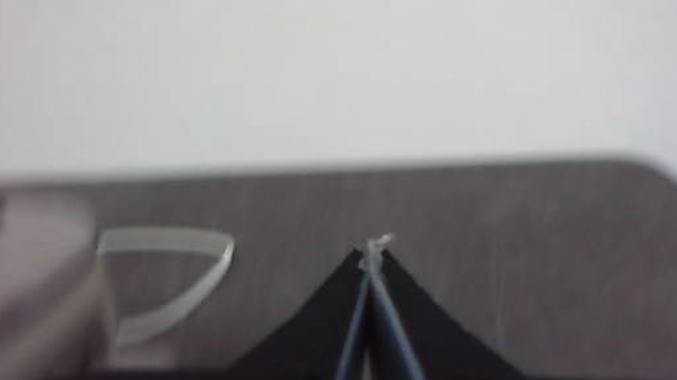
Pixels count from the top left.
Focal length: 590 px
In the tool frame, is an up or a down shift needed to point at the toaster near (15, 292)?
down
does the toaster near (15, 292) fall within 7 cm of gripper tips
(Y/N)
N
